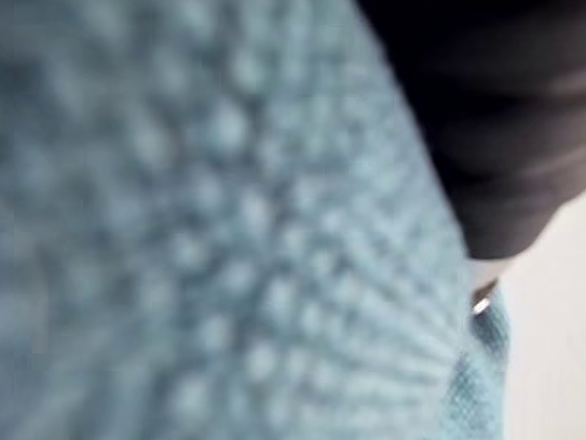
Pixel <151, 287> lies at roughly 4.1 centimeters from the camera.
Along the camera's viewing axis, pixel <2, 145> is 4.0 centimeters out.
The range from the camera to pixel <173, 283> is 4.0 centimeters.
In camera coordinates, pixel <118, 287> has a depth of 4.0 centimeters.
